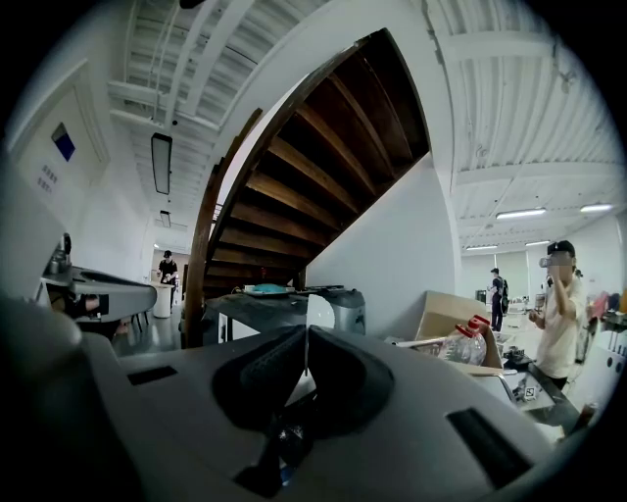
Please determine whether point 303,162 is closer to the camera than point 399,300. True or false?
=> true
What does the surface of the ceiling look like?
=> It is white and ridged, with beams running across it.
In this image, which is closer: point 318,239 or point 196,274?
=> point 196,274
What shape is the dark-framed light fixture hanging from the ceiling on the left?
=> A long rectangle
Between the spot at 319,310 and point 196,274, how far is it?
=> 4.9 ft
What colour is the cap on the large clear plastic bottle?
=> Red
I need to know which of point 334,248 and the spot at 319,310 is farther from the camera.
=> point 334,248
